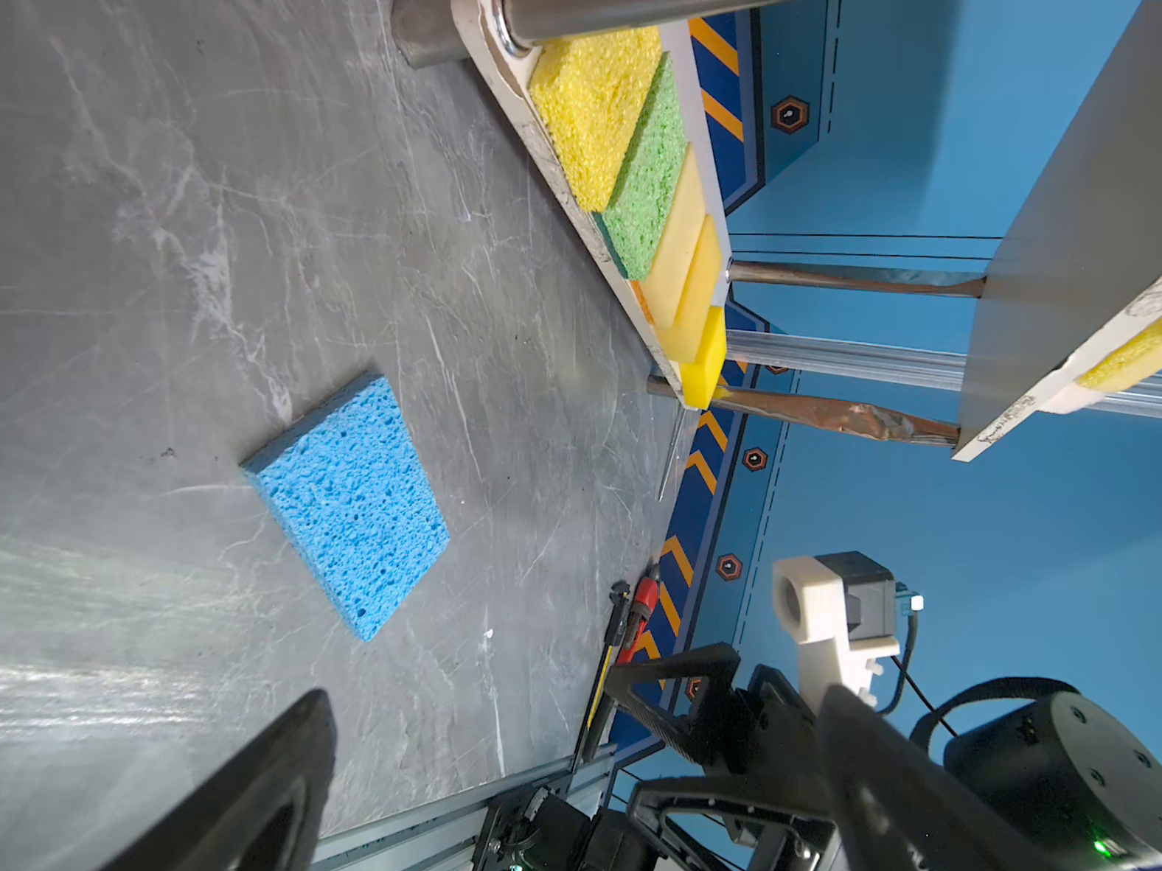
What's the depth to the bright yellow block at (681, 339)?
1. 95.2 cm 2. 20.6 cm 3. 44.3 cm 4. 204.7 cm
3.
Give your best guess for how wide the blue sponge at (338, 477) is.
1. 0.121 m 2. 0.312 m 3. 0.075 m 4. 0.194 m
3.
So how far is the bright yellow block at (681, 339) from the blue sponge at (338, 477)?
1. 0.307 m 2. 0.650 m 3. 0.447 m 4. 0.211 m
1.
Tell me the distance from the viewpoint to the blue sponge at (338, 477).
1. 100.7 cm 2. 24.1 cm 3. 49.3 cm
2.
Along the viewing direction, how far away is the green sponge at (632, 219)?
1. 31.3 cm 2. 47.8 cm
1.
